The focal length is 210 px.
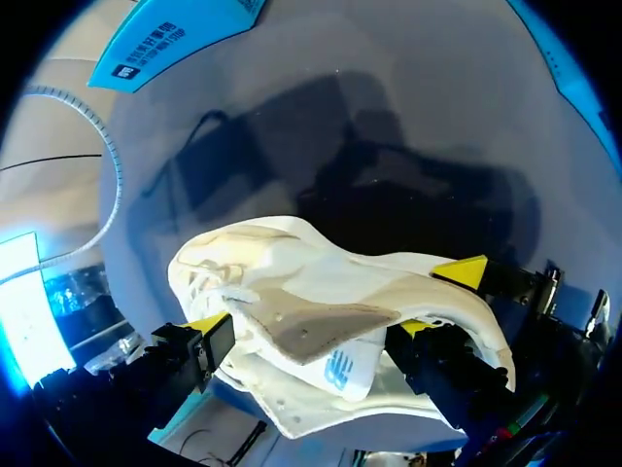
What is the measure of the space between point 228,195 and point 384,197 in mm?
148

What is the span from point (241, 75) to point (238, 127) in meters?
0.070

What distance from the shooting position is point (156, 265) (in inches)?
10.69

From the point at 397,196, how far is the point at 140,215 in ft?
1.260

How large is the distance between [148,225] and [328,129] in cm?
30.9

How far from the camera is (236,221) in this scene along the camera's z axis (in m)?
0.197

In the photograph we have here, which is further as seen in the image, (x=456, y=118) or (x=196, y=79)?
(x=196, y=79)

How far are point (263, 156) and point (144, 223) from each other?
0.855 feet

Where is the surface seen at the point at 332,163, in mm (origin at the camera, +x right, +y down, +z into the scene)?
(19, -60, 158)

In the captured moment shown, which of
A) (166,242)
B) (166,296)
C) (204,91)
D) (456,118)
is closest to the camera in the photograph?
(456,118)

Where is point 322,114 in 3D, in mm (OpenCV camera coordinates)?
(11, -105, 152)

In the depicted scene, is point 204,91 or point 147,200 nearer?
point 204,91

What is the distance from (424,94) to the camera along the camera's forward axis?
4.73 inches

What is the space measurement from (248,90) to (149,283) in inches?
14.37

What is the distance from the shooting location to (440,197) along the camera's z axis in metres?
0.136

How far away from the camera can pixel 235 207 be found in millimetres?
196

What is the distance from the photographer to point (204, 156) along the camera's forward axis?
19.8 centimetres

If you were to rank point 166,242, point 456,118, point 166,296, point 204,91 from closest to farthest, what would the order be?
point 456,118 < point 204,91 < point 166,242 < point 166,296

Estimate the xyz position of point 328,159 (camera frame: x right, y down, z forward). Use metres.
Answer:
(0.016, -0.065, 0.159)

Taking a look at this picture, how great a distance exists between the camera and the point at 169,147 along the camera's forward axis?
0.216m

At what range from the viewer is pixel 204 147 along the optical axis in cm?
19.6

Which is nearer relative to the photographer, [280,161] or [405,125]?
[405,125]

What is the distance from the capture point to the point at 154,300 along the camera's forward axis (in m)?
0.304
